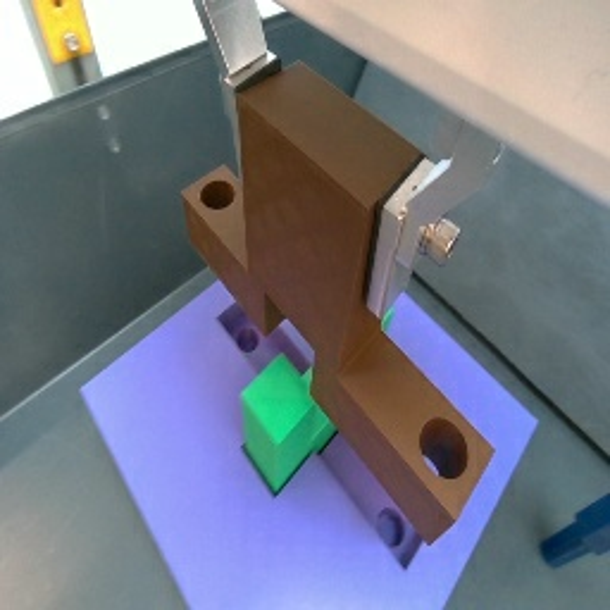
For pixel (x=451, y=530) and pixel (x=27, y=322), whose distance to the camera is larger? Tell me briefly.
Pixel (x=27, y=322).

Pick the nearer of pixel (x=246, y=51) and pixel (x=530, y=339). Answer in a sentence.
Pixel (x=246, y=51) is nearer the lens.

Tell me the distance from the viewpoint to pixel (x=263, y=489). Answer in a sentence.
Its depth is about 23.0 cm.

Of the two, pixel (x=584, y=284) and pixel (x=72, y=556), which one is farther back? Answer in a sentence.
Pixel (x=584, y=284) is farther.

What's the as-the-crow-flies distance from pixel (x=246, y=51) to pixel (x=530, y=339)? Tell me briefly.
Roughly 32.5 cm.

